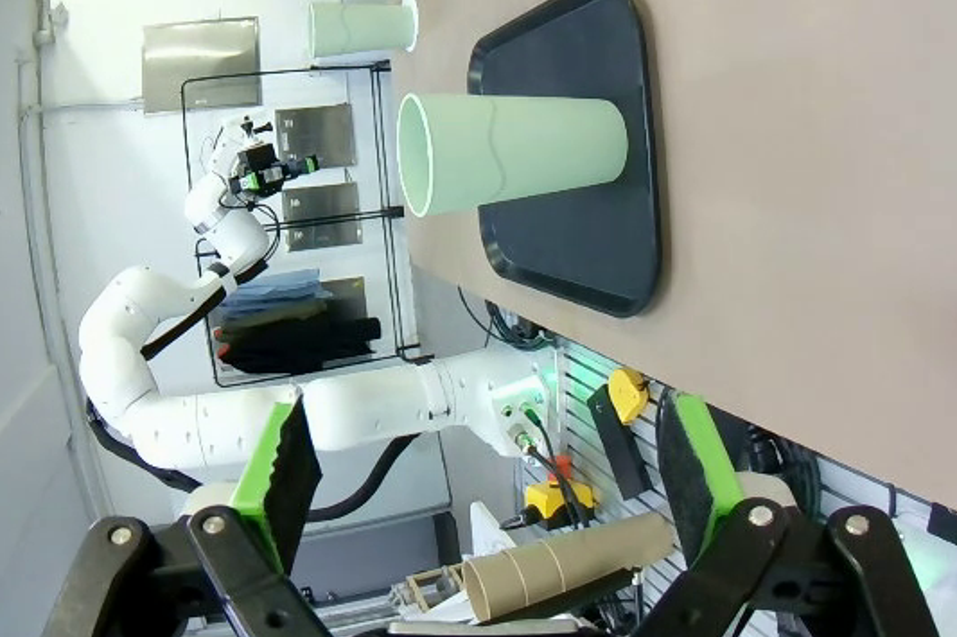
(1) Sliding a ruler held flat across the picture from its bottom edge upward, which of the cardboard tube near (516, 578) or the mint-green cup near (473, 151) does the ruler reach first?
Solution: The cardboard tube
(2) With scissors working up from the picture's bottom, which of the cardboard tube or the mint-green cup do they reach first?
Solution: The cardboard tube
